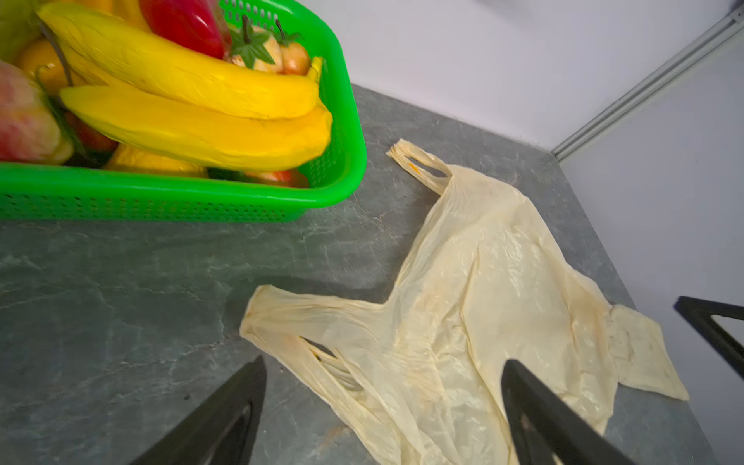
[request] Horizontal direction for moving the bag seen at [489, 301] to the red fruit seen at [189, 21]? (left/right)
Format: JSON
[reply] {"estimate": "left"}
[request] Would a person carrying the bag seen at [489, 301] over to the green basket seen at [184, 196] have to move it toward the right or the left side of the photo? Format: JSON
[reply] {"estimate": "left"}
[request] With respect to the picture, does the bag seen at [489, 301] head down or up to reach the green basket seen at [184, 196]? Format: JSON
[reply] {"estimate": "up"}
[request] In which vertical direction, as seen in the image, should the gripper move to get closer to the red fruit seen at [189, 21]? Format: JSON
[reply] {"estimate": "up"}
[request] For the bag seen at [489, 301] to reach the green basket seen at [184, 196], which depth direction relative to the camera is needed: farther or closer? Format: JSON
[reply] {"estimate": "closer"}
